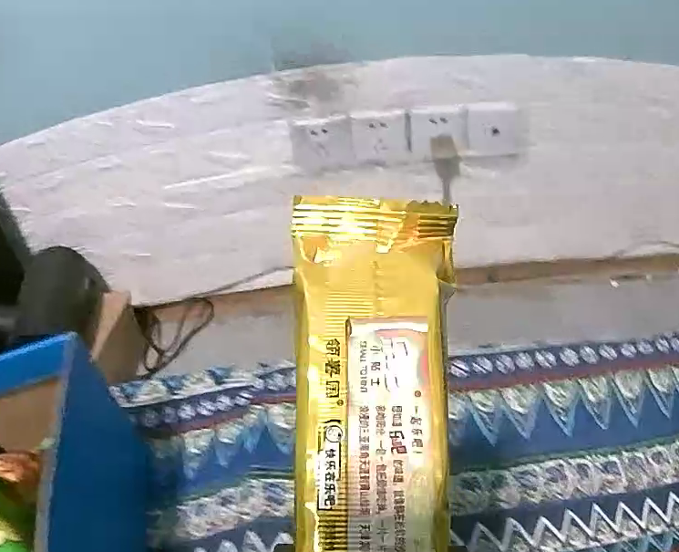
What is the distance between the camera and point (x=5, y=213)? around 836 mm
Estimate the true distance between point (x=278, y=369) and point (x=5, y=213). around 746 mm
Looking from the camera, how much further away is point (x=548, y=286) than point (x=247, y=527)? around 689 mm
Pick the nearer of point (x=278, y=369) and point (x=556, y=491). point (x=556, y=491)
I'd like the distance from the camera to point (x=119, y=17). around 682 mm
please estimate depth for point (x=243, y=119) around 797 mm
